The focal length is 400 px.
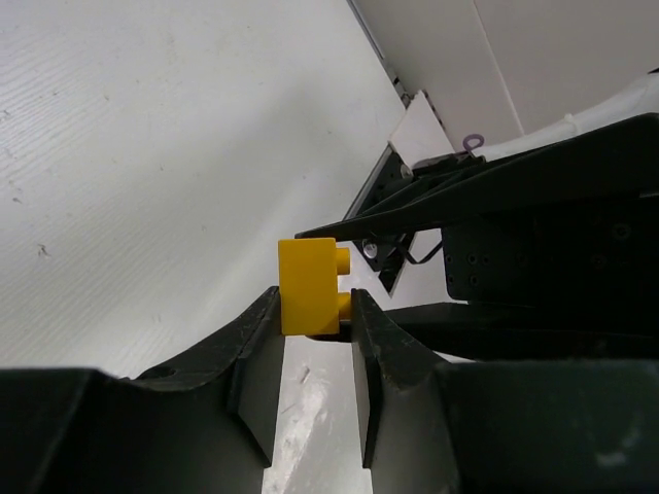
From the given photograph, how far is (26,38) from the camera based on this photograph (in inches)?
10.68

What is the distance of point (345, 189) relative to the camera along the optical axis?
1.675 ft

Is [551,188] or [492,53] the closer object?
[551,188]

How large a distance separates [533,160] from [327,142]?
39.7cm

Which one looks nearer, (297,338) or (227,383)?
(227,383)

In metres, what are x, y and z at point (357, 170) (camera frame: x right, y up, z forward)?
(0.034, 0.111, 0.541)

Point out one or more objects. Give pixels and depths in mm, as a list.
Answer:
- yellow brick [309, 286]: 139 mm

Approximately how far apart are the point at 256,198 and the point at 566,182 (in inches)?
12.40

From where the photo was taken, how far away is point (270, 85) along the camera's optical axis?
1.450 ft

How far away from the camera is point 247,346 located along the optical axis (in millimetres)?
90

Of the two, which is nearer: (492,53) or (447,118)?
(492,53)

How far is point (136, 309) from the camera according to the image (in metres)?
0.29

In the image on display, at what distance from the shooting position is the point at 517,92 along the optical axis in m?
0.68

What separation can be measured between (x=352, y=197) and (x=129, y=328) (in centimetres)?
31.6

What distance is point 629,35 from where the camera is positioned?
1.899ft

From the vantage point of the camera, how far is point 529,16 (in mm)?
599

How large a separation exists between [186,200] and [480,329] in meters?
0.28

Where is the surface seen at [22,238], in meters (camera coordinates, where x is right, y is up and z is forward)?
(-0.194, 0.009, 0.249)
